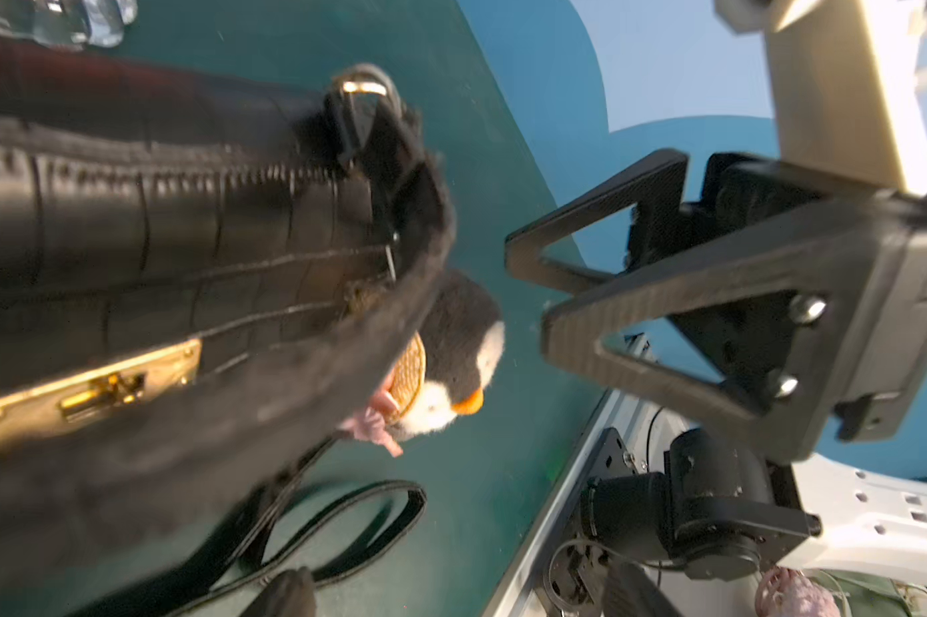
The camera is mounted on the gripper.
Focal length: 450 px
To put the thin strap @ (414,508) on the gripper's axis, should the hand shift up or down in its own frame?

Down

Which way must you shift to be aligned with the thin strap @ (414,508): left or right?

Left

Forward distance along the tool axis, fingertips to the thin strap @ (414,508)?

0.110 m

